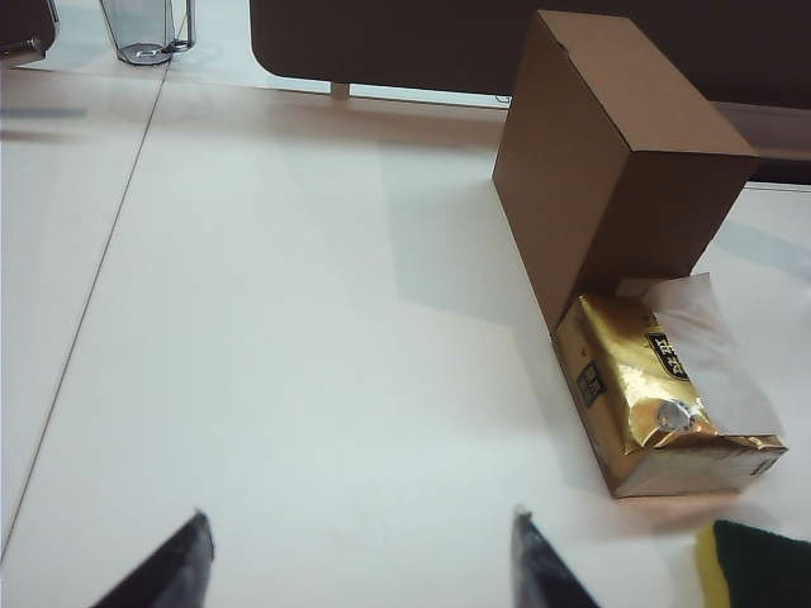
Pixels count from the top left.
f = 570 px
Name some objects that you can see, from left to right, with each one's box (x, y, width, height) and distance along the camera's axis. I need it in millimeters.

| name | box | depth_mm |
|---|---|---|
| clear glass mug | [100, 0, 95, 66] | 678 |
| brown cardboard box | [493, 11, 265, 321] | 378 |
| gold tissue pack | [554, 295, 233, 203] | 352 |
| green yellow sponge | [696, 521, 115, 87] | 326 |

